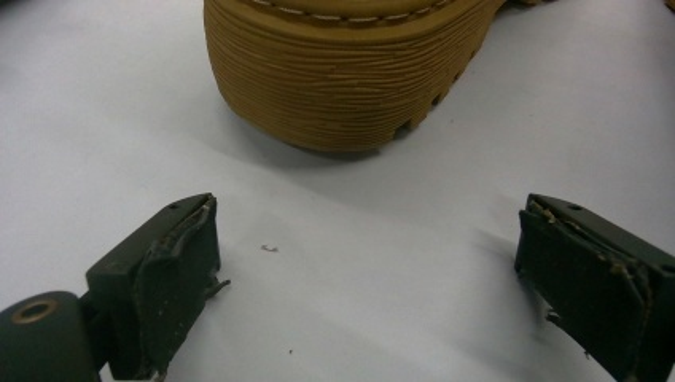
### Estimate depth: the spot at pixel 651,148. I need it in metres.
~0.126 m

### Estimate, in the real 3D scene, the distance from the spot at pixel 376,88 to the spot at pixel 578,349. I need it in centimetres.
~8.1 cm

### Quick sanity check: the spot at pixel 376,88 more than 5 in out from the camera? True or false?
false

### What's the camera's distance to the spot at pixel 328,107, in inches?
~3.9 in

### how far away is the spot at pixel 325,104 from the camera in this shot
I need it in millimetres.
~98 mm

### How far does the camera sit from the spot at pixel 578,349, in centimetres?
~7.9 cm

